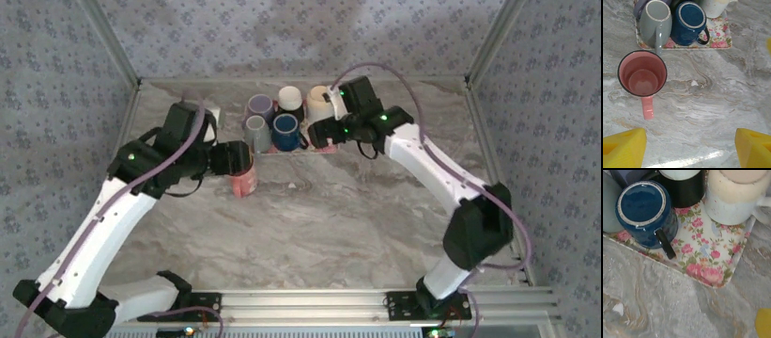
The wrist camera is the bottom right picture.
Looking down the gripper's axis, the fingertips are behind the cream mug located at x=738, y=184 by 16.8 centimeters.
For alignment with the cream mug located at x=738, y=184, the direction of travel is right.
